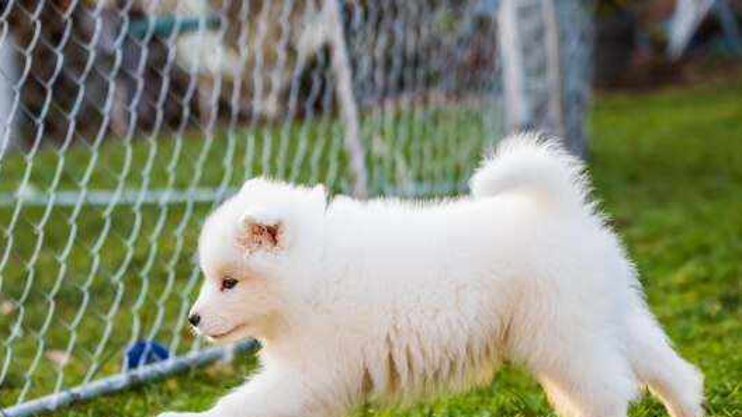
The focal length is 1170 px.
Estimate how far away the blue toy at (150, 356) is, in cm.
377.0
